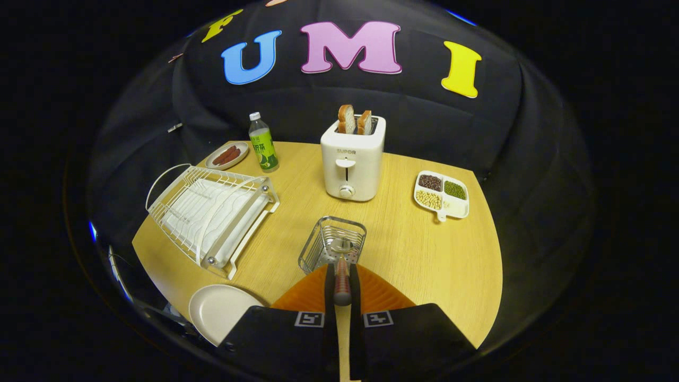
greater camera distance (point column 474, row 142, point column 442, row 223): point column 474, row 142
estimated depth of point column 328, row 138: 31.9 centimetres
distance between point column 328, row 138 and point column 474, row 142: 63.2 centimetres
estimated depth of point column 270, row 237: 32.6 centimetres
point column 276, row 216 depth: 36.9 centimetres
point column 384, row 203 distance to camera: 39.4 centimetres
